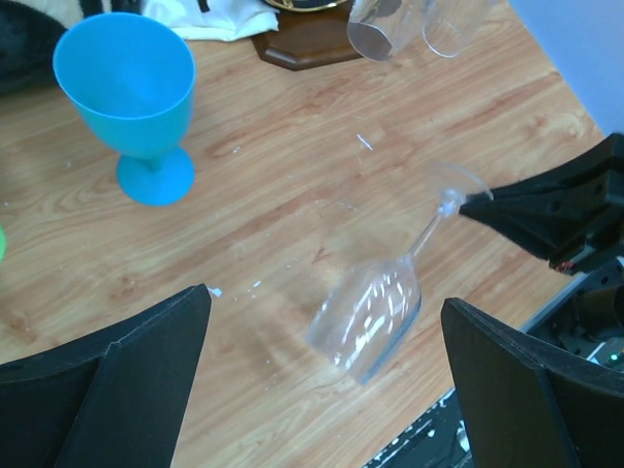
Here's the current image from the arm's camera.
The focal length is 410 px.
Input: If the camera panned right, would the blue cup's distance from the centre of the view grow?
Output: yes
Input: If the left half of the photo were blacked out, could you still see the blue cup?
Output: no
